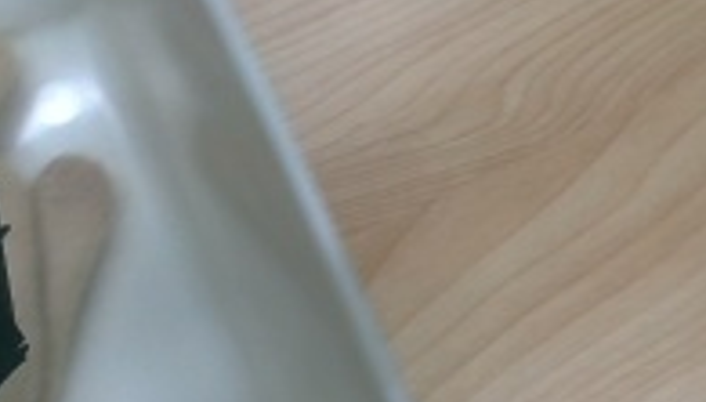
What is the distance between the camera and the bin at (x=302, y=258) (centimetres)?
22.4 cm from the camera.
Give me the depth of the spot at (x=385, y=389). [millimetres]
Somewhere near 223 mm.
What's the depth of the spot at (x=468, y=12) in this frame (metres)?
Around 0.260 m.
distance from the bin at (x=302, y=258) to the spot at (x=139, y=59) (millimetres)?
Looks like 75 mm.
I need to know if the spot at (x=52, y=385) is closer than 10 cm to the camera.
Nope.
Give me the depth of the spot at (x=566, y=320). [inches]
I'd say 9.5 in.
